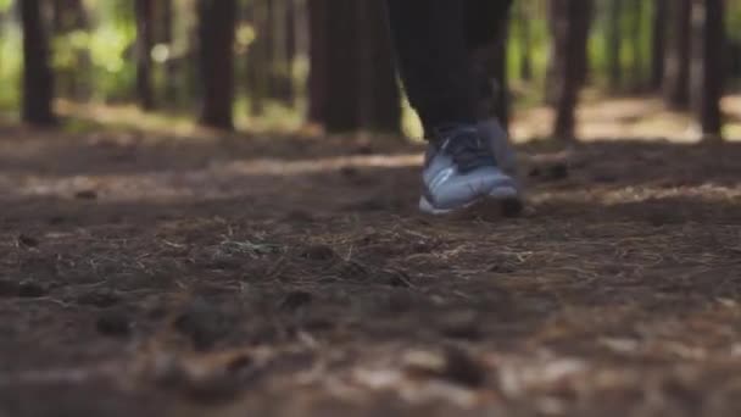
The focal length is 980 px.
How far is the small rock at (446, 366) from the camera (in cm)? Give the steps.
Endpoints: (404, 355), (487, 371)
Actual size ≈ 10.3 cm
Apparent size = √((487 - 404)² + (371 - 355)²) = 85 px
Depth = focal length × actual size / apparent size = 980 × 10.3 / 85 = 118.8 cm
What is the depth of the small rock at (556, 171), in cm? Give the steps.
Endpoints: (547, 171), (569, 171)
Actual size ≈ 8.9 cm
Apparent size = 569 - 547 = 22 px
Depth = focal length × actual size / apparent size = 980 × 8.9 / 22 = 396.5 cm
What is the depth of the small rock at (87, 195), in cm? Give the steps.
Endpoints: (73, 194), (97, 194)
Actual size ≈ 10.4 cm
Apparent size = 97 - 73 = 24 px
Depth = focal length × actual size / apparent size = 980 × 10.4 / 24 = 424.7 cm
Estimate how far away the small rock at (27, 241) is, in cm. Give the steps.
Endpoints: (16, 240), (38, 242)
Actual size ≈ 5.9 cm
Apparent size = √((38 - 16)² + (242 - 240)²) = 22 px
Depth = focal length × actual size / apparent size = 980 × 5.9 / 22 = 262.8 cm
